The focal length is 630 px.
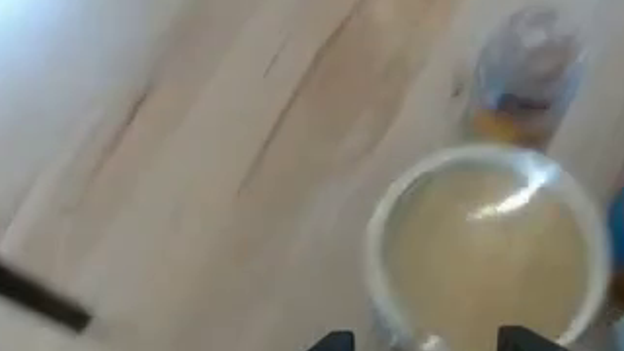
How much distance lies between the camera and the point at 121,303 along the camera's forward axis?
10.63 inches

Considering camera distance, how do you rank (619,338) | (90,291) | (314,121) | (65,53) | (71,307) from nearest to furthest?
(619,338), (71,307), (90,291), (314,121), (65,53)

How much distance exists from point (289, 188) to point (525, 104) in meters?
0.11

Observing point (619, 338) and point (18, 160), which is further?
point (18, 160)

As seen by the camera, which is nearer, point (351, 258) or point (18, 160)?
point (351, 258)

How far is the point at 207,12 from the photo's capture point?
0.33 metres

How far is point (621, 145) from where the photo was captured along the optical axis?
0.901 feet

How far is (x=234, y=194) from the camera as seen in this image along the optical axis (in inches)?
11.25

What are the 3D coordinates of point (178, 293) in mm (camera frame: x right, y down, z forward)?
(-56, 50, 269)

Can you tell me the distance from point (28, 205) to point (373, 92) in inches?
6.51

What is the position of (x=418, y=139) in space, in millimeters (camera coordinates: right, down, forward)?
(48, -16, 287)

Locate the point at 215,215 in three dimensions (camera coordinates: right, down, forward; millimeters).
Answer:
(-42, 18, 282)

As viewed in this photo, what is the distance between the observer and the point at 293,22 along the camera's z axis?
321mm

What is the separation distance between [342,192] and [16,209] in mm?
147

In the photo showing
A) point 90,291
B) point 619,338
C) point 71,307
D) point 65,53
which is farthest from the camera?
point 65,53

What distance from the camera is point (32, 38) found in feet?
1.10

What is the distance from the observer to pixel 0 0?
1.137ft

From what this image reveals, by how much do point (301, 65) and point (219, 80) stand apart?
4.0 centimetres

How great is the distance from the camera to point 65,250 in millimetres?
284

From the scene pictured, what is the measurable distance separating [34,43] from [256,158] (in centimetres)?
13.3

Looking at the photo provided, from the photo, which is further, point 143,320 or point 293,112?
point 293,112

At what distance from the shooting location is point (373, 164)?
28.4cm

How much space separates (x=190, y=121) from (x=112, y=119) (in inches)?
1.48
